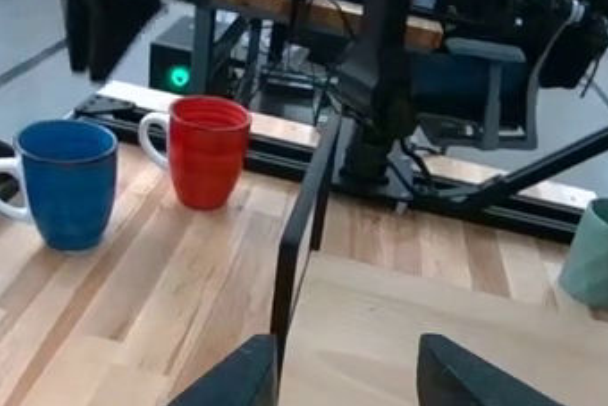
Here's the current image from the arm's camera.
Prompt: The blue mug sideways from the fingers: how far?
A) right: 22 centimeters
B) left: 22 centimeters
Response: B

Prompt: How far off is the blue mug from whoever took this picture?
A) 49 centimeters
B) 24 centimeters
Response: A

